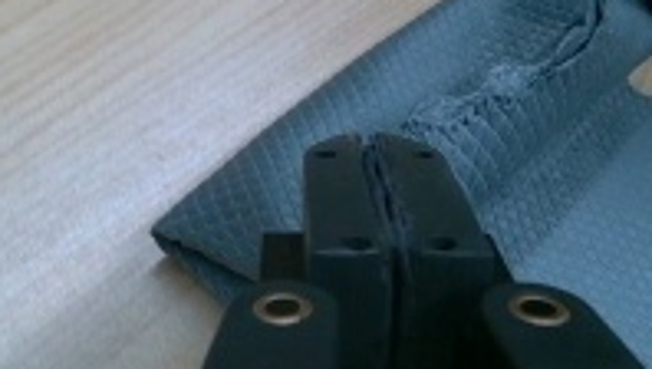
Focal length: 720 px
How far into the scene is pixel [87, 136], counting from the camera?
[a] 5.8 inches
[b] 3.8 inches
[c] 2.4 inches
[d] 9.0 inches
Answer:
a
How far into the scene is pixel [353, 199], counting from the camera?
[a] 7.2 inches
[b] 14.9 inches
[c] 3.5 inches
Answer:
c
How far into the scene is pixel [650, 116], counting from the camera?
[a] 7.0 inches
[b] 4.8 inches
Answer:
a
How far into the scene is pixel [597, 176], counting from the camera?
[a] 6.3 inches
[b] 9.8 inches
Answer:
a
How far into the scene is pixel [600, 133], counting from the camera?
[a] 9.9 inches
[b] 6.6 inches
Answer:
b
